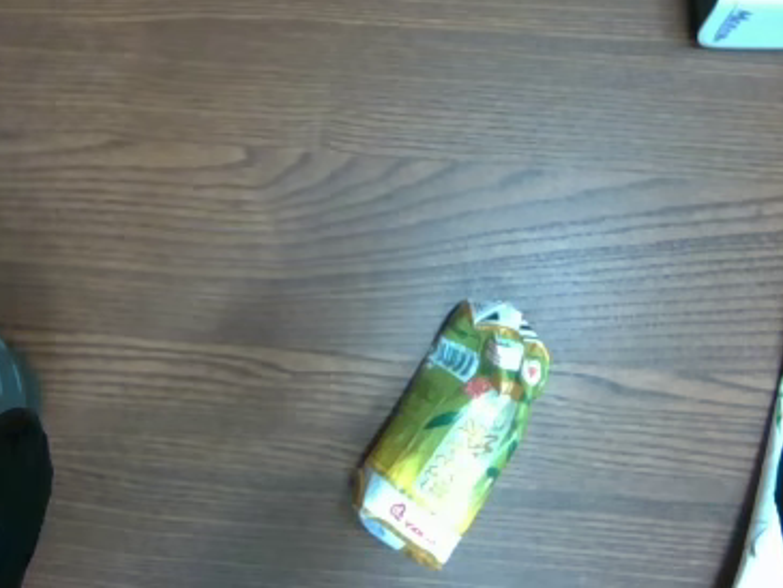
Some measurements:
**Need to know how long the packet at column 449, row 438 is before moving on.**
137 millimetres

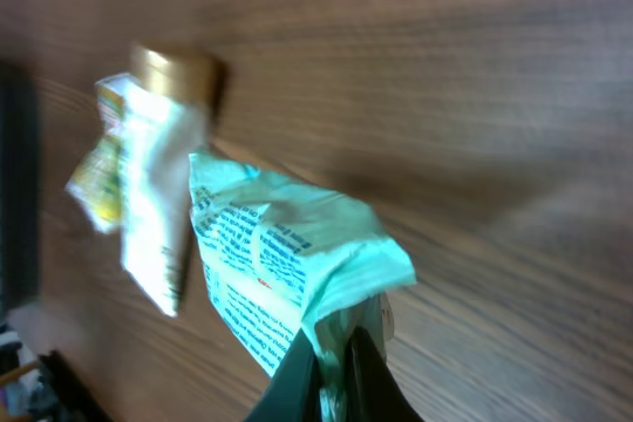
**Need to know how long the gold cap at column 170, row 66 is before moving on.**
50 millimetres

